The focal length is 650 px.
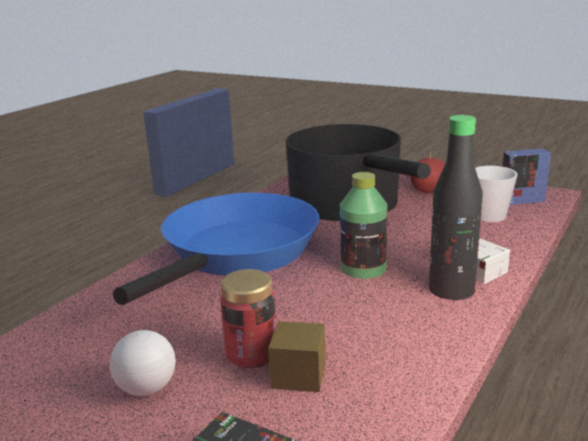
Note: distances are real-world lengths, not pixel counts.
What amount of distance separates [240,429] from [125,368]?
5.56 inches

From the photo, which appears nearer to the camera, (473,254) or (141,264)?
(473,254)

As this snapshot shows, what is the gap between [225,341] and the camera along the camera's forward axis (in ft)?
2.350

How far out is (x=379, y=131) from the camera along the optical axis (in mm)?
1192

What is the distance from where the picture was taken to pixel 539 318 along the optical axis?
2188mm

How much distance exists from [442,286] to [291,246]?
215 mm

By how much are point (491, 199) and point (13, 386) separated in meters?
0.736

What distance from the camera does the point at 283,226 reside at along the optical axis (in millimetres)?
1067

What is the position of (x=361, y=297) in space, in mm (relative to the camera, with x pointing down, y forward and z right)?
(101, 852, 89)

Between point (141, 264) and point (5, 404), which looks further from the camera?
point (141, 264)

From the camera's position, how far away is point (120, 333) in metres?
0.793

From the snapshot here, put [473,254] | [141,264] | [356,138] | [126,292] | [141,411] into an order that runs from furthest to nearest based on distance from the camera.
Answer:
[356,138] → [141,264] → [473,254] → [126,292] → [141,411]

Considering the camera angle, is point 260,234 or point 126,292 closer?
point 126,292

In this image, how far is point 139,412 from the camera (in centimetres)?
65.6

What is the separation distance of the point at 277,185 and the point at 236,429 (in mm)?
728

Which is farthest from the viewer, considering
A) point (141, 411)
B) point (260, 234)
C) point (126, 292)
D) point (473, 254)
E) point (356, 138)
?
point (356, 138)

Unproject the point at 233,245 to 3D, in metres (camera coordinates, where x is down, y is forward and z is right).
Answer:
(0.039, 1.005, -0.093)

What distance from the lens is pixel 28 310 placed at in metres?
2.375

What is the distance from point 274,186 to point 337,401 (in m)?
0.654

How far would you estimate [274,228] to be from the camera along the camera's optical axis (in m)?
1.061

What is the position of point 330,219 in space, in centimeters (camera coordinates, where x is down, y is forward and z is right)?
(-0.2, 109.0, 6.1)

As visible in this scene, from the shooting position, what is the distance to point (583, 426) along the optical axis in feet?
5.577

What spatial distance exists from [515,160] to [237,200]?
47.3cm
